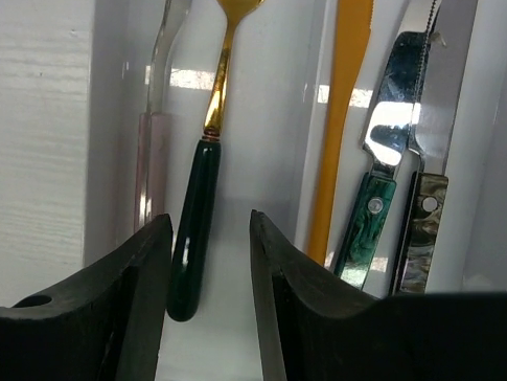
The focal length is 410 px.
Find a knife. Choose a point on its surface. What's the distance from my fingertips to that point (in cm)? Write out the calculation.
Where the fingertips would meet: at (210, 223), depth ≈ 14.9 cm
Knife: at (430, 134), depth ≈ 16.9 cm
Ahead = object depth - fingertip depth = 16.9 - 14.9 = 2.0 cm
Right of the fingertips ≈ 9.0 cm
Down from the fingertips ≈ -3.4 cm
Distance = sqrt(ahead^2 + right^2 + down^2) = sqrt(2.0^2 + 9.0^2 + (-3.4)^2) = 9.8 cm
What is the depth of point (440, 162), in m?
0.170
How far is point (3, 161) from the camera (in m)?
0.188
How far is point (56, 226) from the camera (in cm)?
19.2
